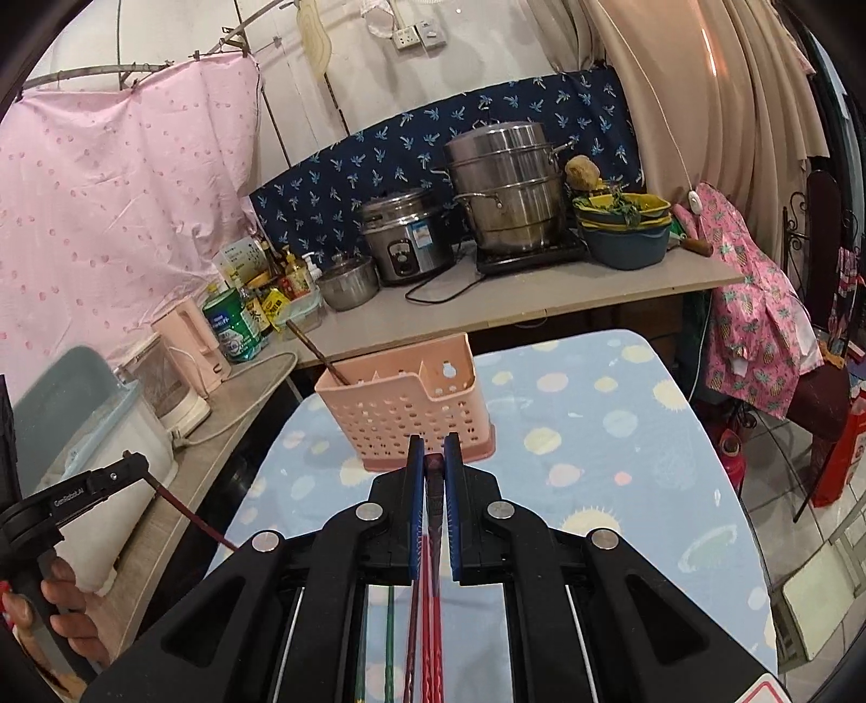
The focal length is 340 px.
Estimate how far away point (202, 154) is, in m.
0.783
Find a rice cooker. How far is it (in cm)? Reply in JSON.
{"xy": [401, 228], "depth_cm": 85.9}
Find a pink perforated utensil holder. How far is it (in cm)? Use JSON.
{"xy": [422, 389], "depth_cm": 35.2}
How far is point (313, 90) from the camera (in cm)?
91.8
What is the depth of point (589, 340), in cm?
53.5
